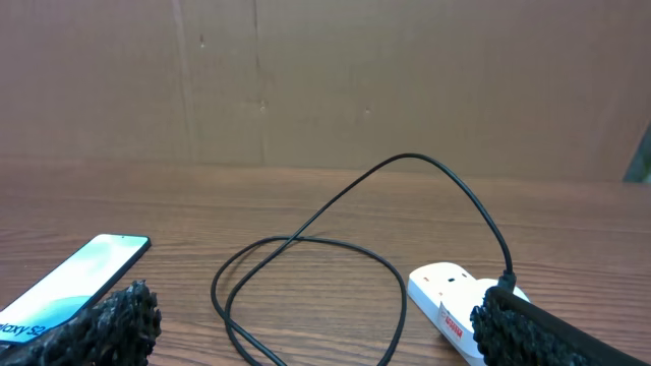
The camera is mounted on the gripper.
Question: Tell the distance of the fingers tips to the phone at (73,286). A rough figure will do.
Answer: 14 in.

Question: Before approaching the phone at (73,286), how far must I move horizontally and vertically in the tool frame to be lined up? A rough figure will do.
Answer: 10 in left, 7 in down.

